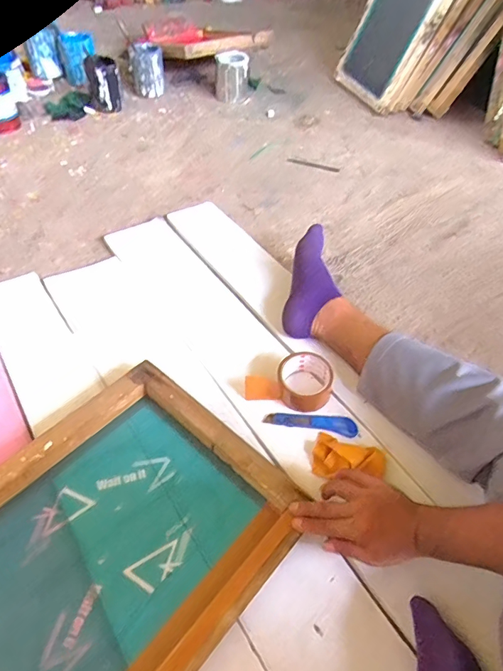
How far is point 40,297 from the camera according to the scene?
2.780 feet

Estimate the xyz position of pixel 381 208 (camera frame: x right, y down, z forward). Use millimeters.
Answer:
(319, -310, 1084)

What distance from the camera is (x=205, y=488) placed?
631 mm

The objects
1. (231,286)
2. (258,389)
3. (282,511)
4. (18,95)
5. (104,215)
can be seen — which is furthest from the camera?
(18,95)

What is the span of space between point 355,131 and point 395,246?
0.497 metres

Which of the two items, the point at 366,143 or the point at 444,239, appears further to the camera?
the point at 366,143

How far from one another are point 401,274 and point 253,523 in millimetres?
619

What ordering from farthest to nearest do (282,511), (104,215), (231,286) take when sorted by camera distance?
(104,215) > (231,286) > (282,511)

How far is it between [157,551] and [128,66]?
1.341 meters

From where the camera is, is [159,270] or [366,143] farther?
[366,143]

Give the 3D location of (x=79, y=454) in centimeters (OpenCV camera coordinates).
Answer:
(-25.6, 17.8, 66.2)

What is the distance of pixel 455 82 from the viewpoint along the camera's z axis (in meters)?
1.305

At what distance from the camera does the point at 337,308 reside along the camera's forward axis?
2.514ft

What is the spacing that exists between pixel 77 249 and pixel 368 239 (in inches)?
25.31

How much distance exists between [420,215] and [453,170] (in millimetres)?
252

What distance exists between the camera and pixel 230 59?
1313mm

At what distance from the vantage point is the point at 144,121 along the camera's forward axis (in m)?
1.298

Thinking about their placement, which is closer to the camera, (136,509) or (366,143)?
(136,509)

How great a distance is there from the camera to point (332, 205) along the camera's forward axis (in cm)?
106.7

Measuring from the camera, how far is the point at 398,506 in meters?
0.557

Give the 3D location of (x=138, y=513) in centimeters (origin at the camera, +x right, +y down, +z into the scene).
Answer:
(-15.7, 24.9, 61.9)

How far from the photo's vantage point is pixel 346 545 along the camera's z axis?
55.8 centimetres

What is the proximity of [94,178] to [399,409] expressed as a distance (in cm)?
89.9
